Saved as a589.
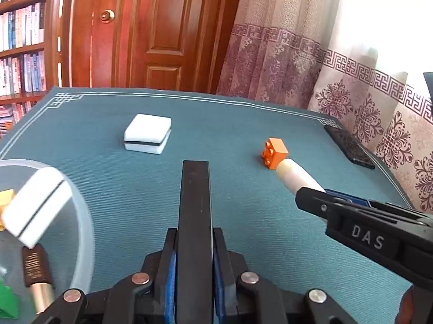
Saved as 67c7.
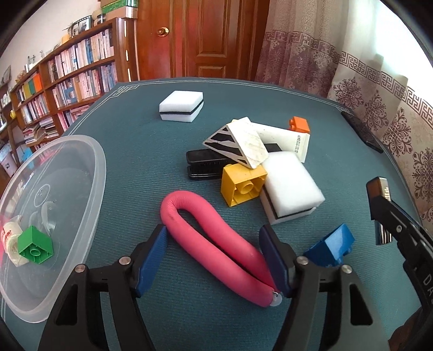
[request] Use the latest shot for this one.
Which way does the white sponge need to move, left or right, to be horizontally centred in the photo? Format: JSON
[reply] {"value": "left"}
